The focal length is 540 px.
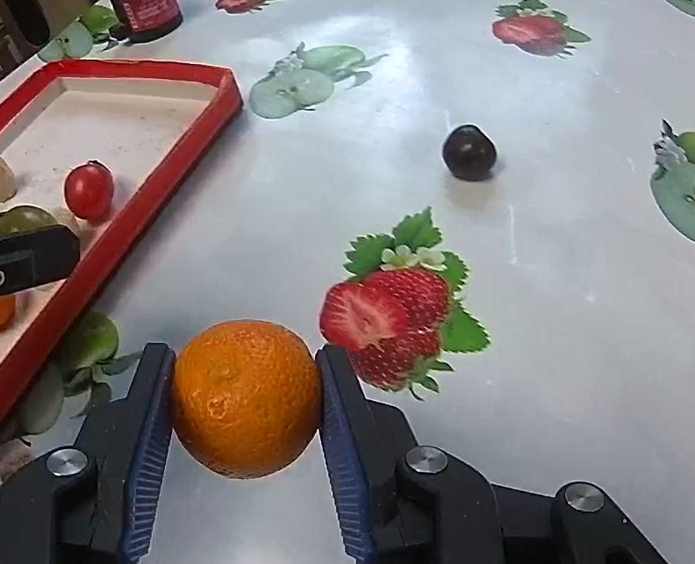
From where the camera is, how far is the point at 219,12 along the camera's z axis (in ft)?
1.464

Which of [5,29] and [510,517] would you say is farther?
[5,29]

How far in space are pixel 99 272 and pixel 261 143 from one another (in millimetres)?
128

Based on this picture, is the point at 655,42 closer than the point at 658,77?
No

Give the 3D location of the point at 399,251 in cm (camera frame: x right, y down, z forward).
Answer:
(2.5, -1.4, 26.0)

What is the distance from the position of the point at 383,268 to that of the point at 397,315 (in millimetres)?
26

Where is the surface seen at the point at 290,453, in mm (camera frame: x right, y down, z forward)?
(-11, 36, 110)

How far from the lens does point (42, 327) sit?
0.744 feet

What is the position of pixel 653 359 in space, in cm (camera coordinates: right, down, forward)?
(13.5, 3.6, 20.8)

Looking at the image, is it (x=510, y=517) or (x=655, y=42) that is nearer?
(x=510, y=517)

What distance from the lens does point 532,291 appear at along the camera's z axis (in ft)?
0.778

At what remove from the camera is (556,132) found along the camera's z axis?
0.960ft

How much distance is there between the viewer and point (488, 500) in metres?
0.077

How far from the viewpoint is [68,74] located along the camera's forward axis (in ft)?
1.274

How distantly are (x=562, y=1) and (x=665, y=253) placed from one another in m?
0.257

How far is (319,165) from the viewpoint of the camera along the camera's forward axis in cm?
30.2

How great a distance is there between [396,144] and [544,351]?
0.148 metres

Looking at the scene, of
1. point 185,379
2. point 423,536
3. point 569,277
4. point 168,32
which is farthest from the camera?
point 168,32

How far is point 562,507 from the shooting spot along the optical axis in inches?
3.00

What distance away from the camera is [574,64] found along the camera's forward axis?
327mm

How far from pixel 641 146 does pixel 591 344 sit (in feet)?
0.448

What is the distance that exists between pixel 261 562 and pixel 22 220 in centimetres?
15.8

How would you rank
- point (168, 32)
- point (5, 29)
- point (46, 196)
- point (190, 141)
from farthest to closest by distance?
point (5, 29) > point (168, 32) > point (46, 196) > point (190, 141)
